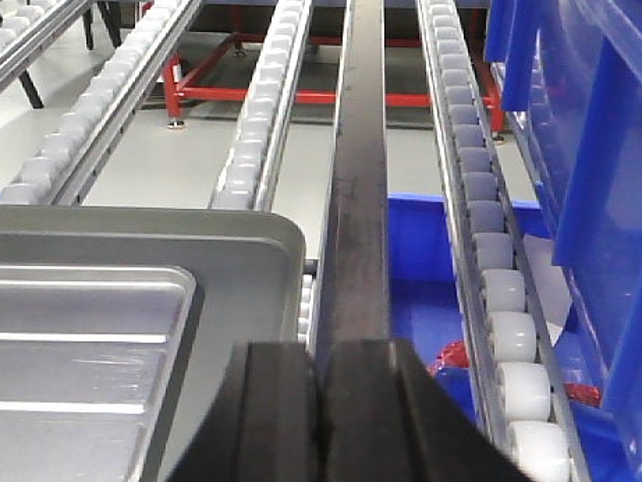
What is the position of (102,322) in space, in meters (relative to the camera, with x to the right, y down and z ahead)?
(-0.115, 0.043, 0.362)

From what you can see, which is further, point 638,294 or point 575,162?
point 575,162

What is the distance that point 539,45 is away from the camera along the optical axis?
46.9 cm

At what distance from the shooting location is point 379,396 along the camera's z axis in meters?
0.10

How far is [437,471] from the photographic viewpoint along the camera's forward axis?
77 millimetres

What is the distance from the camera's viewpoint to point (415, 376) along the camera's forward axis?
9.9 cm

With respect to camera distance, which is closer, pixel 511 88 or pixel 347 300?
pixel 347 300

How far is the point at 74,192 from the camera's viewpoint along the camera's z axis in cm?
52.0

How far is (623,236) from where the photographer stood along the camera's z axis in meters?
0.31

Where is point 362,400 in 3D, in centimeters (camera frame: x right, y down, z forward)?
(0.6, 2.2, 9.5)

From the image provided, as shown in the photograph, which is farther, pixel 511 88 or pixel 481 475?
pixel 511 88

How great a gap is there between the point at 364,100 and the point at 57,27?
448 mm

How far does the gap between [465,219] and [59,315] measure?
0.27 m

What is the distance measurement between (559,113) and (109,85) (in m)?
0.41

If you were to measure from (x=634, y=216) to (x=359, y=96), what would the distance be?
1.046 ft

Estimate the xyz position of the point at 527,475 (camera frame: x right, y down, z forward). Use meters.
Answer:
(0.023, 0.026, 0.078)

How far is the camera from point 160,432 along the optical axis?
30.2 centimetres

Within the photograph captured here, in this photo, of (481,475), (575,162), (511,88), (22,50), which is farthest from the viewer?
(22,50)

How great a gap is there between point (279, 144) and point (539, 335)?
271 millimetres

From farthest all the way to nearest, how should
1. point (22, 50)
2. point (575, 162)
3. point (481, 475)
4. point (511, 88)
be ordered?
1. point (22, 50)
2. point (511, 88)
3. point (575, 162)
4. point (481, 475)

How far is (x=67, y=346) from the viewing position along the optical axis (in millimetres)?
349

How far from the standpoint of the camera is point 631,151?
0.30 m

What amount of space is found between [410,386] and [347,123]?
449mm
